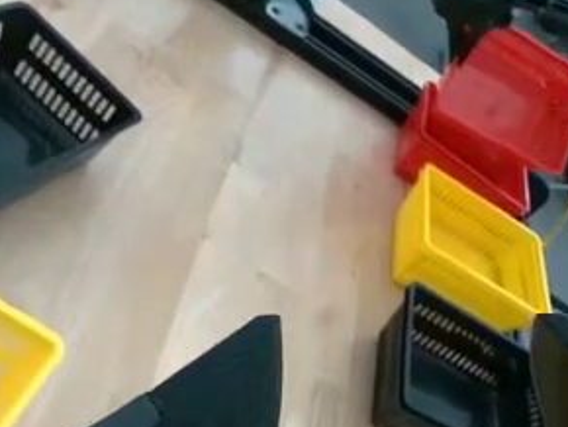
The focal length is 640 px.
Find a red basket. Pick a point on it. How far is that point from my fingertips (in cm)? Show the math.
Where the fingertips would meet: pixel (408, 338), depth ≈ 10.9 cm
Red basket: pixel (514, 93), depth ≈ 67.8 cm
Forward = object depth - fingertip depth = 67.8 - 10.9 = 56.9 cm
Right of the fingertips ≈ 16.8 cm
Down from the fingertips ≈ -16.6 cm
Distance = √(forward² + right² + down²) = √(56.9² + 16.8² + (-16.6)²) = 61.6 cm
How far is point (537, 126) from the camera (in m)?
0.68
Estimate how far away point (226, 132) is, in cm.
54.4
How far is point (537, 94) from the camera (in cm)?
68.0
